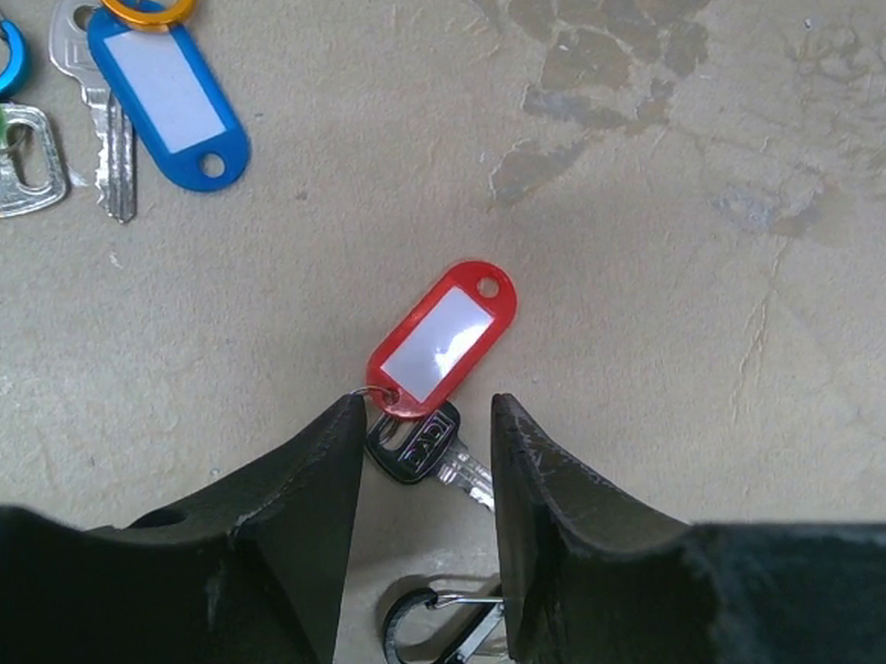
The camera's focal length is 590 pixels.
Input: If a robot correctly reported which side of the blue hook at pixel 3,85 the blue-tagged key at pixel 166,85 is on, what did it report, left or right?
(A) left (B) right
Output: B
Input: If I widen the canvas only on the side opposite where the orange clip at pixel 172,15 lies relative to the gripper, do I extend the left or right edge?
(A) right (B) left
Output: A
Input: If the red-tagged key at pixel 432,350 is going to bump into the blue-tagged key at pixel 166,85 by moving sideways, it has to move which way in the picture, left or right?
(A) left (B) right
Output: A
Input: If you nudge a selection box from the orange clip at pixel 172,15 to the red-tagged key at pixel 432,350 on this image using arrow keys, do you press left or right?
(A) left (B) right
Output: B
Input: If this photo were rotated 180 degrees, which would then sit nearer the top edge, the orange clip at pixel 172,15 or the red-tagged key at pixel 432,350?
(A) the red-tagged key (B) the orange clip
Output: A
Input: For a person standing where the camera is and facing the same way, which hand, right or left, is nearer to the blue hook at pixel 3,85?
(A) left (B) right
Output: A
